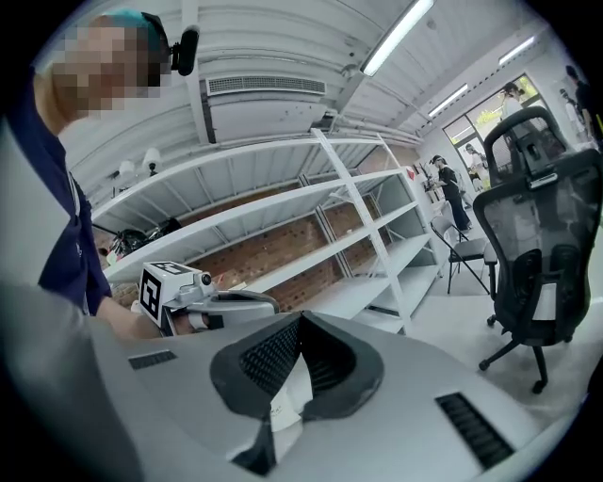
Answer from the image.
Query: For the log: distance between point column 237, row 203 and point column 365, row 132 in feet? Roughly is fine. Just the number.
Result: 8
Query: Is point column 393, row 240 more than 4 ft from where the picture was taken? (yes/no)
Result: Yes
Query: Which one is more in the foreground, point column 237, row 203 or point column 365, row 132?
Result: point column 237, row 203
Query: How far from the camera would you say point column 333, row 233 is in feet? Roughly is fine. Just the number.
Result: 5
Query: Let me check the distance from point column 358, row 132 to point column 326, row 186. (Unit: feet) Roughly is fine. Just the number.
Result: 6
